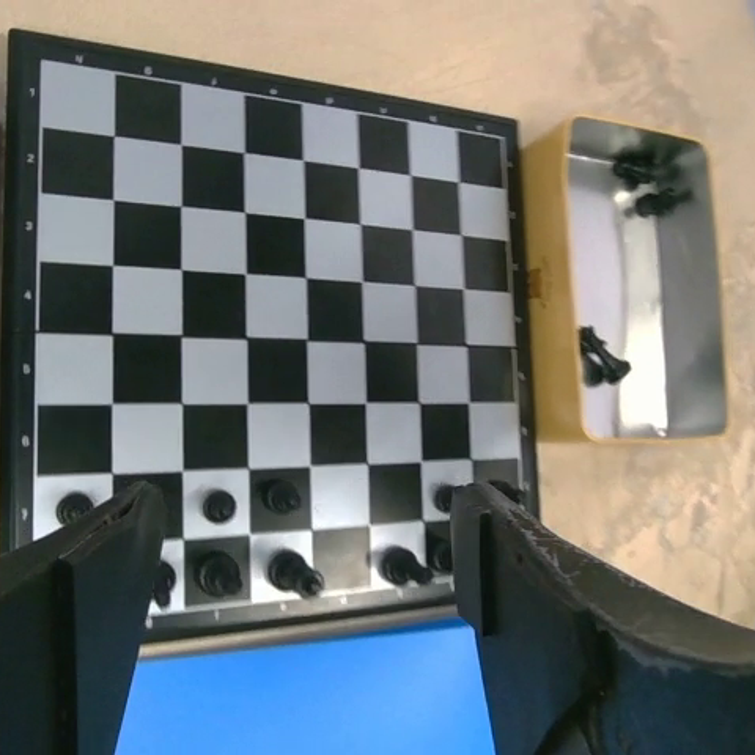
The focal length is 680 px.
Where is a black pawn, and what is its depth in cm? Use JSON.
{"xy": [293, 574], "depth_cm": 32.6}
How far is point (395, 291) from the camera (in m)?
0.367
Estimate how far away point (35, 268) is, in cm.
30.0
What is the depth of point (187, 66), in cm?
33.6
